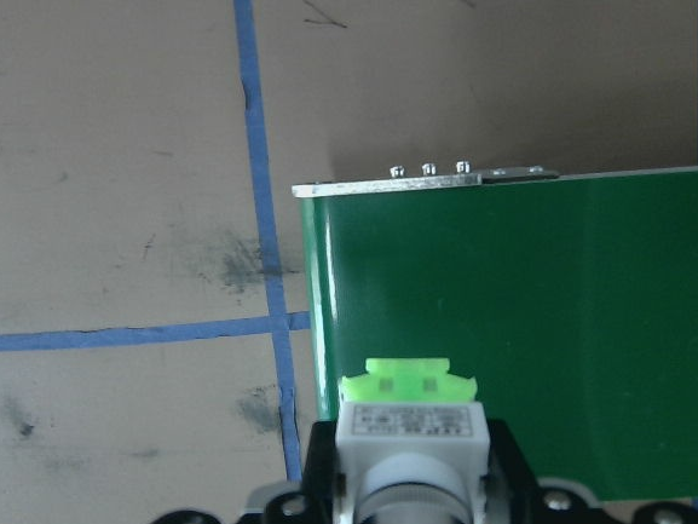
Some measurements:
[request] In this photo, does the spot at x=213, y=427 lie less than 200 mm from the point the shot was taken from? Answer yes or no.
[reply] No.
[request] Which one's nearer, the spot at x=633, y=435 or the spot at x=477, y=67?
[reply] spot at x=633, y=435
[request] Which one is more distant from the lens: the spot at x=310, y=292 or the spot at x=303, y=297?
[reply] spot at x=303, y=297
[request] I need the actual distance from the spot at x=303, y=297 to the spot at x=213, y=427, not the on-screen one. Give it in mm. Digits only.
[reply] 99
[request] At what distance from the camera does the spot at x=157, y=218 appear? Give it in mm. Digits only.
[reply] 322
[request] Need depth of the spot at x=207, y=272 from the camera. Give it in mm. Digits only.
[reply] 325
